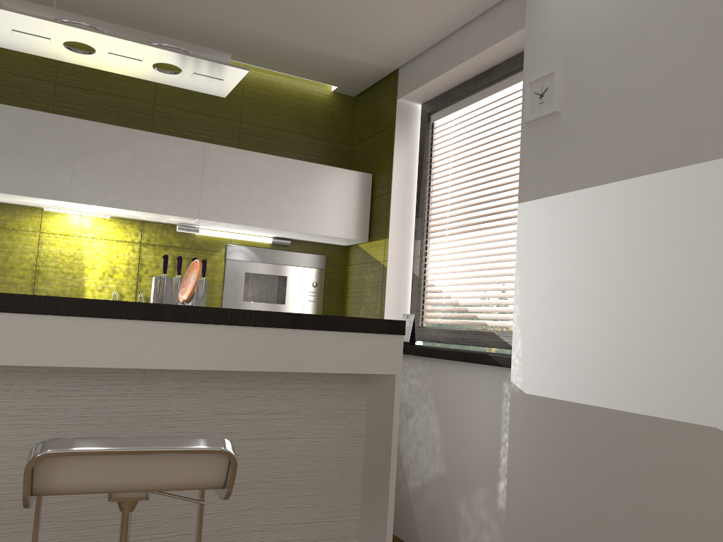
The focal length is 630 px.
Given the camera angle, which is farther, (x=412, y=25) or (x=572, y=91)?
(x=412, y=25)

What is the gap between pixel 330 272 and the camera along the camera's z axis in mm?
4147

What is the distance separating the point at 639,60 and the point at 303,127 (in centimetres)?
242

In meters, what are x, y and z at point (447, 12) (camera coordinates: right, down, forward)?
(0.42, -1.27, 3.08)

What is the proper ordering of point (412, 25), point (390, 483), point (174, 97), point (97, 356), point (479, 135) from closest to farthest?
point (97, 356) → point (390, 483) → point (412, 25) → point (174, 97) → point (479, 135)

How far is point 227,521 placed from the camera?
2.15m

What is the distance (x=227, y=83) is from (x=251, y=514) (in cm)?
157

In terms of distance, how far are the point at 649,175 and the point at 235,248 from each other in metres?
2.50

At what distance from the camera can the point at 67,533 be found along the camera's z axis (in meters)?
1.92

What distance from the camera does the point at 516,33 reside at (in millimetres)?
2865

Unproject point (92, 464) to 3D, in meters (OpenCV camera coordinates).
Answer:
(-0.53, 0.38, 1.23)

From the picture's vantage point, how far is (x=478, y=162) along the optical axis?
1196 centimetres

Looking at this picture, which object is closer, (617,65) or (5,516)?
(5,516)

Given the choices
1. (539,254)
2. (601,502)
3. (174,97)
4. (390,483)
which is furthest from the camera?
(174,97)

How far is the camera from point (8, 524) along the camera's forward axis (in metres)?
1.85

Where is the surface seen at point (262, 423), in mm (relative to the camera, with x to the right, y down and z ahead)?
(-352, 542, 2222)

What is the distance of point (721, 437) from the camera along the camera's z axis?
173cm

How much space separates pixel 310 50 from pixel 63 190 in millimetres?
1551

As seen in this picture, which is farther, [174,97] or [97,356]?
[174,97]

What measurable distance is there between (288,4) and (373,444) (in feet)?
7.06

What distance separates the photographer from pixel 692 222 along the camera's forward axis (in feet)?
6.12

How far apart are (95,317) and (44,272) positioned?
1.84 meters

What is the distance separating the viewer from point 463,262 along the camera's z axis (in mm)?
3379
